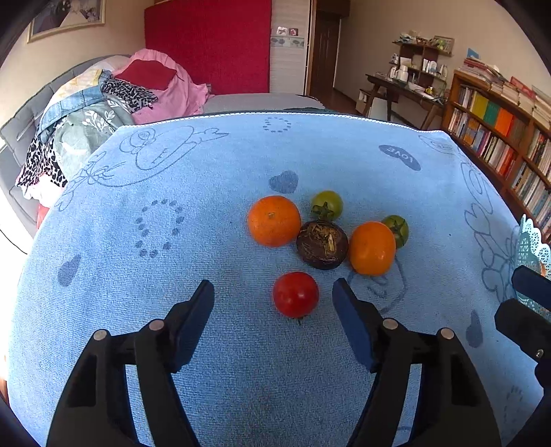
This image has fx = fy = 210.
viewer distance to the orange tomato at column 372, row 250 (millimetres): 138
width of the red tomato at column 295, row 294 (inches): 1.1
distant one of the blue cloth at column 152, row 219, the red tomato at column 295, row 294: blue cloth
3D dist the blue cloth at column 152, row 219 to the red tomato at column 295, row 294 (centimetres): 14.5
